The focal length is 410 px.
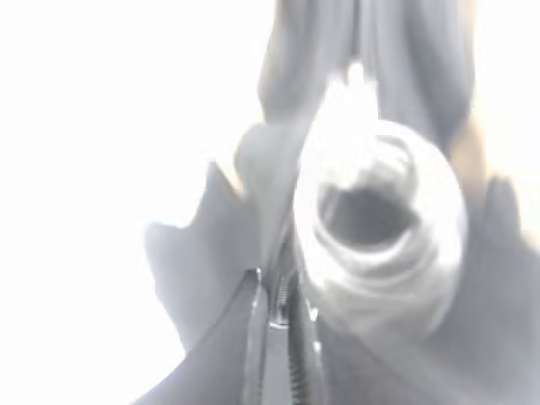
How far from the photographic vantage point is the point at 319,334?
0.083 metres

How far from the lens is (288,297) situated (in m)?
0.102

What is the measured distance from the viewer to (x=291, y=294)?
4.02 inches

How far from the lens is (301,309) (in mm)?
94

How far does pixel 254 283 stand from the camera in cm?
10.7

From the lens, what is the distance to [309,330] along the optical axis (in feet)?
0.280

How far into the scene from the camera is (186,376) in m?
0.069
